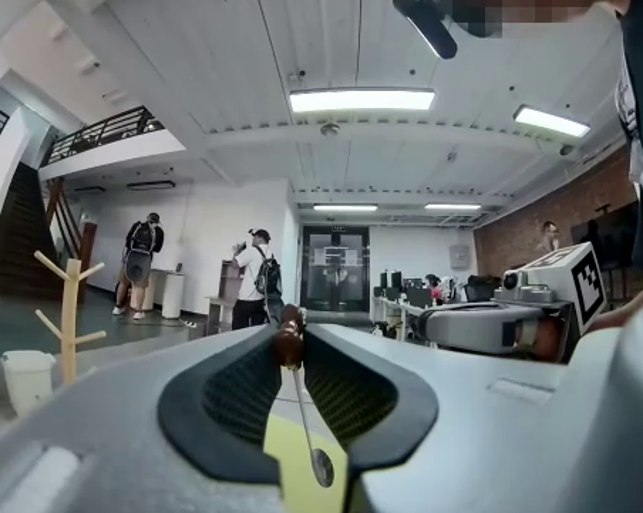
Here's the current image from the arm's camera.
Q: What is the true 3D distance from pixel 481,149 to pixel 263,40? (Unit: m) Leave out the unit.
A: 3.37
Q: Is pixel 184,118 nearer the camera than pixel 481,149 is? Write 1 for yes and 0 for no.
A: 1
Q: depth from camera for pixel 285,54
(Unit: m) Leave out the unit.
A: 1.39
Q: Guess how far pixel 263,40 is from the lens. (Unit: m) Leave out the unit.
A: 1.22
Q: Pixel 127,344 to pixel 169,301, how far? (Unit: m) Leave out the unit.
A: 1.42
